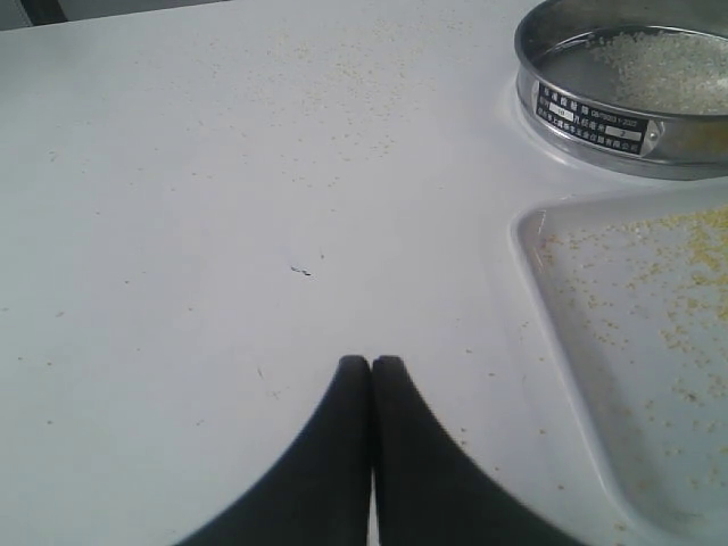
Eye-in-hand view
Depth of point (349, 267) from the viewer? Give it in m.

~0.319 m.

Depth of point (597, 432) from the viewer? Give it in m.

~0.233 m.

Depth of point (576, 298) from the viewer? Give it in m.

~0.287 m.

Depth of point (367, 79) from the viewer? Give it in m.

~0.481 m.

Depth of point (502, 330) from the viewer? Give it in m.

~0.276 m.

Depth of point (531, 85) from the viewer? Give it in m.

~0.379 m.

